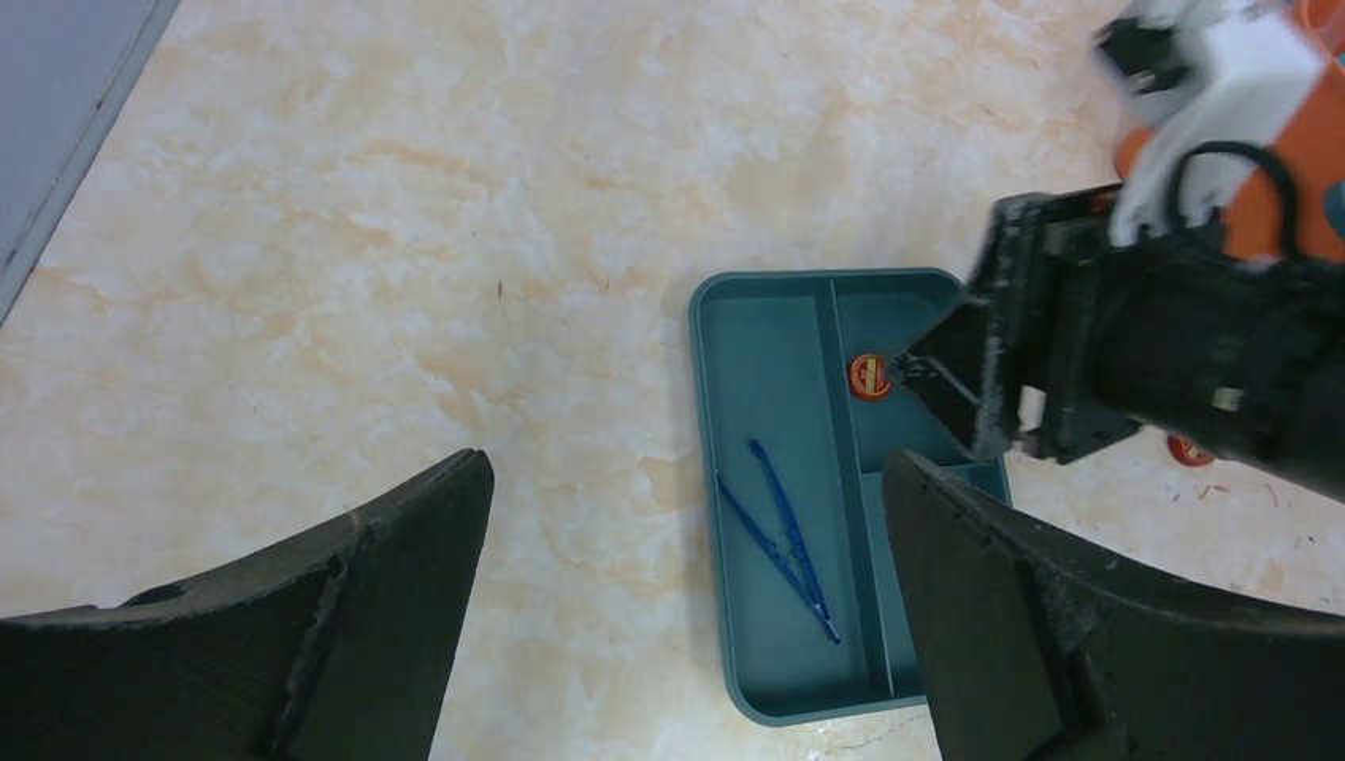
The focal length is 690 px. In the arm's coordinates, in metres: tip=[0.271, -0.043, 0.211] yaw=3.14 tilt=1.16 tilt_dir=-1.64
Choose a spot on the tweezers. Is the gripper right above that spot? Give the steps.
Tweezers: pixel (804, 587)
Going straight down, the gripper lands at: (622, 532)
Gap right in the picture ≈ 0.092 m
Gap up in the picture ≈ -0.026 m
Picture right, in the arm's axes = (cos(yaw), sin(yaw)) = (cos(3.14), sin(3.14)) = (-1.000, 0.002)
Picture up, in the arm's axes = (-sin(yaw), cos(yaw)) = (-0.002, -1.000)
Move = gap right * picture right + gap up * picture up = 0.092 * (-1.000, 0.002) + (-0.026) * (-0.002, -1.000) = (-0.092, 0.026) m
Goal = tip + move = (0.271, -0.043) + (-0.092, 0.026) = (0.179, -0.017) m
Distance to move = sqrt((-0.092)^2 + 0.026^2) = 0.096 m
Lined up (within 0.02 m)? 0.096 >= 0.02, so no
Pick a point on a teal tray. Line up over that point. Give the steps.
Teal tray: pixel (782, 324)
Going straight down, the gripper lands at: (622, 532)
Gap right in the picture ≈ 0.084 m
Gap up in the picture ≈ 0.112 m
Picture right, in the arm's axes = (cos(yaw), sin(yaw)) = (cos(3.14), sin(3.14)) = (-1.000, 0.002)
Picture up, in the arm's axes = (-sin(yaw), cos(yaw)) = (-0.002, -1.000)
Move = gap right * picture right + gap up * picture up = 0.084 * (-1.000, 0.002) + 0.112 * (-0.002, -1.000) = (-0.084, -0.112) m
Goal = tip + move = (0.271, -0.043) + (-0.084, -0.112) = (0.187, -0.155) m
Distance to move = sqrt((-0.084)^2 + (-0.112)^2) = 0.140 m
Lined up to begin with (within 0.02 m)? 0.140 >= 0.02, so no
